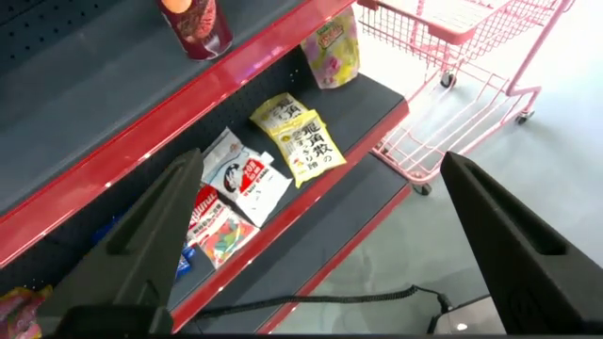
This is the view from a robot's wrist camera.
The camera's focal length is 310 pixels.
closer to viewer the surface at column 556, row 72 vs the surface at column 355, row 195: surface at column 355, row 195
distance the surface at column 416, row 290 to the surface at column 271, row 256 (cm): 51
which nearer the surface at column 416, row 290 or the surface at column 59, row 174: surface at column 59, row 174
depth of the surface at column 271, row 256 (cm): 111
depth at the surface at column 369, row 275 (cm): 111
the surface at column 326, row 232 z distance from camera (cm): 112
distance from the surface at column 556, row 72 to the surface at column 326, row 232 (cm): 129
